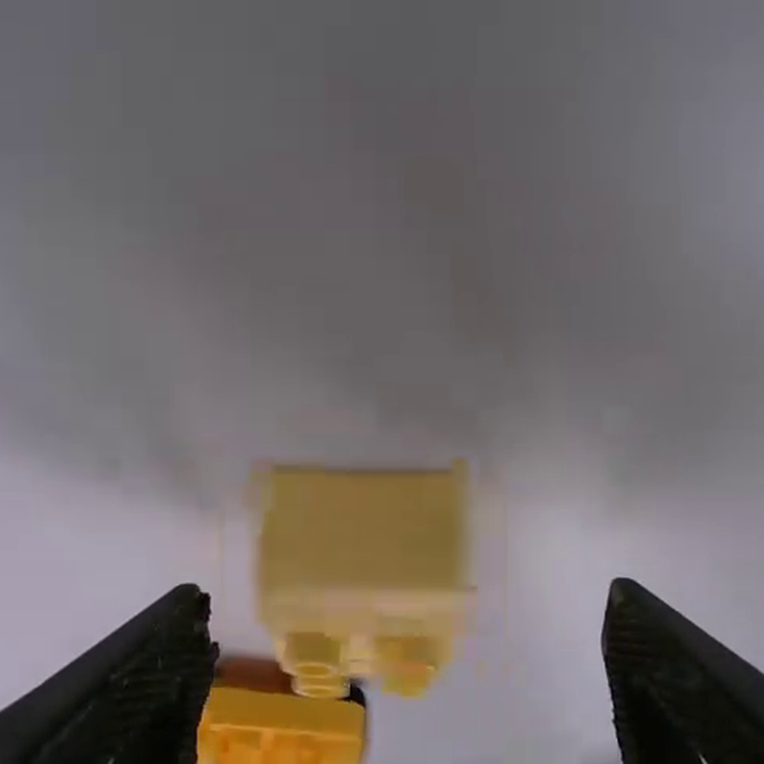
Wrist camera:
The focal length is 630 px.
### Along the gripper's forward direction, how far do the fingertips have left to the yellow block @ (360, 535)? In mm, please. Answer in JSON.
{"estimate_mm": 5}

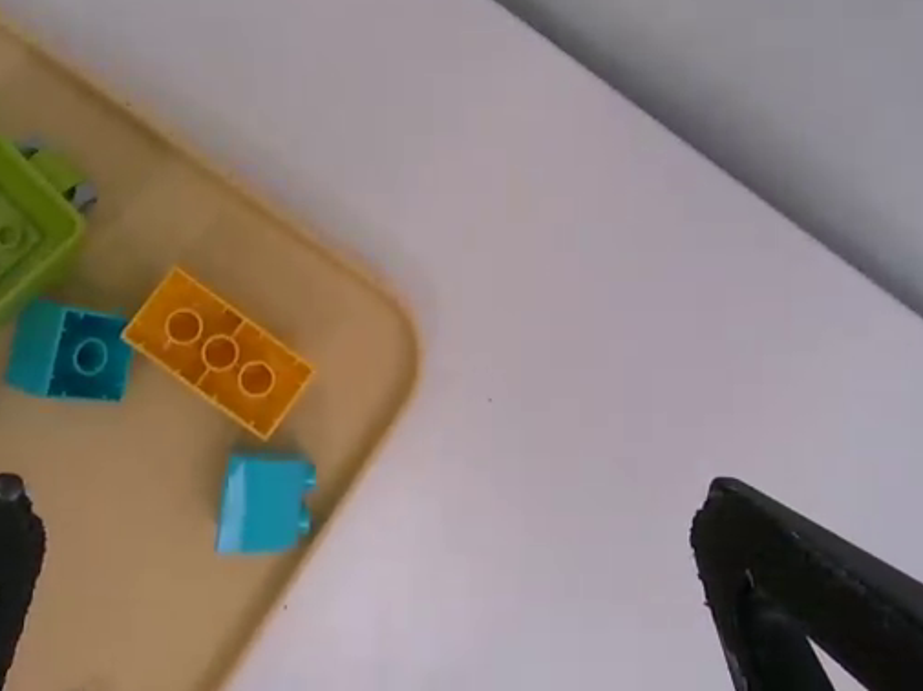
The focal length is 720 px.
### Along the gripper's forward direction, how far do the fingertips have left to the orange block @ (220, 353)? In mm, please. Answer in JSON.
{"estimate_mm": 150}

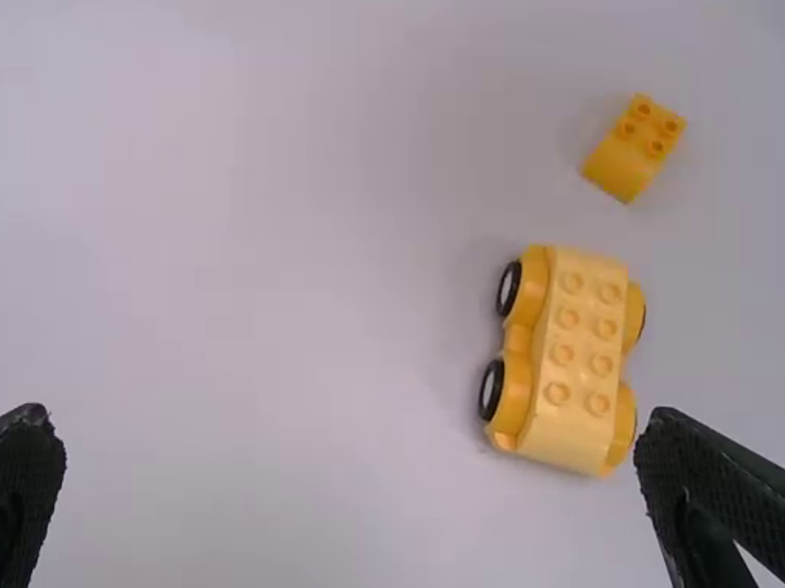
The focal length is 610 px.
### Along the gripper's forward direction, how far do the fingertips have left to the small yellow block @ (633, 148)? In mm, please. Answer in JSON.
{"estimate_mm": 225}

